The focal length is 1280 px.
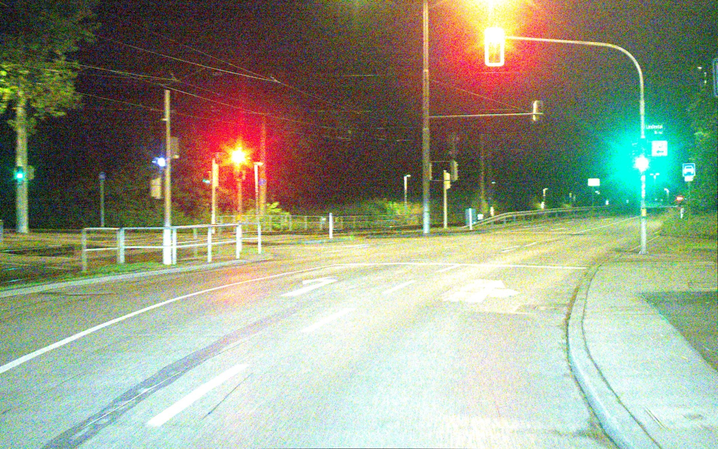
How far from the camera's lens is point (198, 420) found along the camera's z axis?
898 centimetres

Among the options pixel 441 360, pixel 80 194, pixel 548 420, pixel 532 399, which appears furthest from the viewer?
pixel 80 194

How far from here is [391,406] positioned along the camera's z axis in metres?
9.62

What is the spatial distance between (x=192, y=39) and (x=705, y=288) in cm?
5340

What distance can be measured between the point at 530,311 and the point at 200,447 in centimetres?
1068

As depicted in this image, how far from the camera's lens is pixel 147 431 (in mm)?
8535

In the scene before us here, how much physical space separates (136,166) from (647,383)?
59981 mm

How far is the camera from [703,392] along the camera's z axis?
384 inches

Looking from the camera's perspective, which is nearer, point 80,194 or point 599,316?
point 599,316

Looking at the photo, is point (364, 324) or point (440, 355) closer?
point (440, 355)

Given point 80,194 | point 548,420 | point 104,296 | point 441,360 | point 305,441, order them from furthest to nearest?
1. point 80,194
2. point 104,296
3. point 441,360
4. point 548,420
5. point 305,441

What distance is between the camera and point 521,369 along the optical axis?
12.1 metres

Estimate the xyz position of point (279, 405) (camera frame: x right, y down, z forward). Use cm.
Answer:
(-58, 139, 965)

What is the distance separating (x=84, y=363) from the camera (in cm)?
1207

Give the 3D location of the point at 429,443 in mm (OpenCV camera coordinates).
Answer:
(470, 1436, 8311)

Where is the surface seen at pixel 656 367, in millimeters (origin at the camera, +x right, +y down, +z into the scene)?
(2621, 1283, 11218)

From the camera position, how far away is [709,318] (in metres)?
15.6

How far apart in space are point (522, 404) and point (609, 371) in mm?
1509

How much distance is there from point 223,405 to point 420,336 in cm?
528

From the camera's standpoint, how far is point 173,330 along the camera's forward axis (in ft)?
49.3

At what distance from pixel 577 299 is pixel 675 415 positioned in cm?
1158

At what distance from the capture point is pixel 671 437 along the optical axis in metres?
8.05

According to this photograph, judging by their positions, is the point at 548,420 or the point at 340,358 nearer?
the point at 548,420
